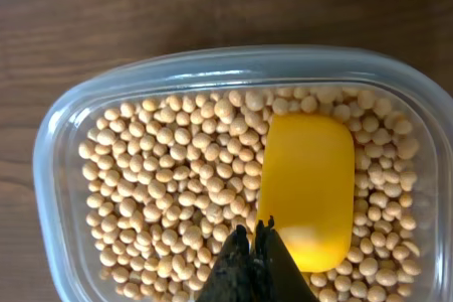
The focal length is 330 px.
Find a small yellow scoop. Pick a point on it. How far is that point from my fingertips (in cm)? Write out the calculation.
Where the fingertips would meet: at (242, 261), depth: about 9.5 cm
Small yellow scoop: at (309, 163), depth: about 11.3 cm
Forward = object depth - fingertip depth = 11.3 - 9.5 = 1.8 cm
Right of the fingertips: about 2.3 cm
Down from the fingertips: about -2.7 cm
Straight-line distance = sqrt(forward^2 + right^2 + down^2) = sqrt(1.8^2 + 2.3^2 + (-2.7)^2) = 4.0 cm
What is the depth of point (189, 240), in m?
0.138
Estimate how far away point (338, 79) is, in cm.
10.5
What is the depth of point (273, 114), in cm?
12.3
